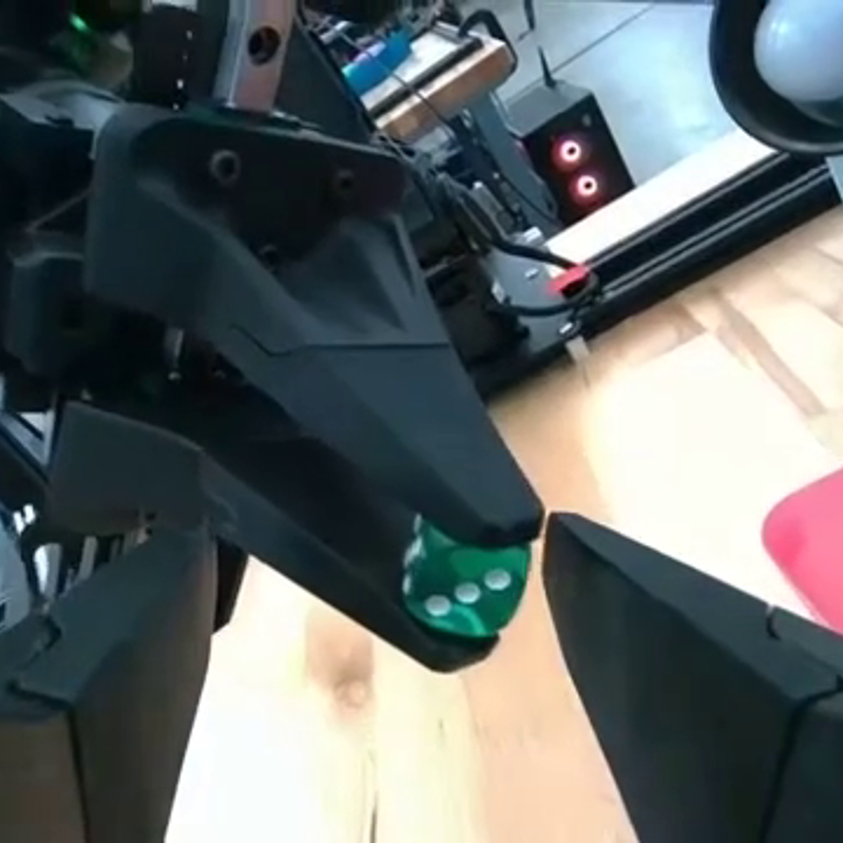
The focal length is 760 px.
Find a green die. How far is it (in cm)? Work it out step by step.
Location: (464, 581)
Opposite edges: (406, 572), (520, 597)
Size in the image = √((520 − 406)² + (597 − 572)²) = 117 px
True size ≈ 1.5 cm
Depth = focal length × true size ÷ size in the image = 760 × 1.5 ÷ 117 = 9.7 cm
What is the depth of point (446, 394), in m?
0.105
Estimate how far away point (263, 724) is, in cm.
41.2
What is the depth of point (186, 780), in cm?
41.5
